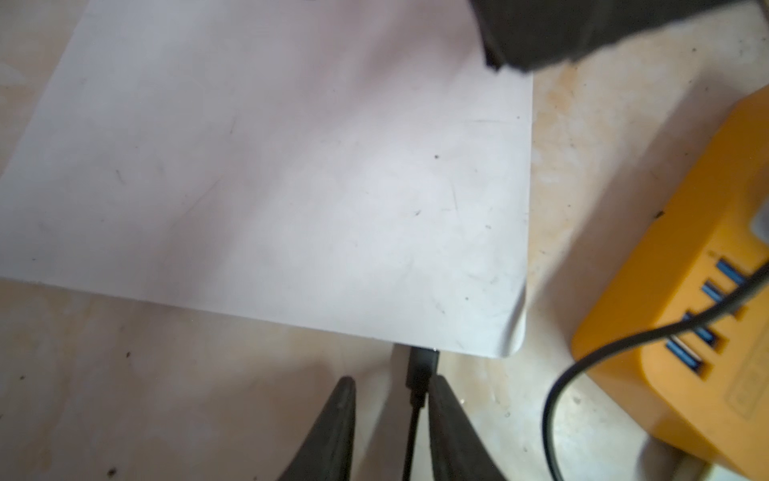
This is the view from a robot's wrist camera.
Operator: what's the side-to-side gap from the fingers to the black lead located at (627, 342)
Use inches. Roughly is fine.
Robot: 3 inches right
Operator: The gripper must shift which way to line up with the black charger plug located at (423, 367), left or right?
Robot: Right
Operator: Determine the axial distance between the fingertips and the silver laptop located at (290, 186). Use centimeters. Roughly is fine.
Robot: 4 centimeters
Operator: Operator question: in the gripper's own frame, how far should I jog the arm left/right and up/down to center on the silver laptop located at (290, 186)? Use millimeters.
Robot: 38 millimeters left, 56 millimeters up
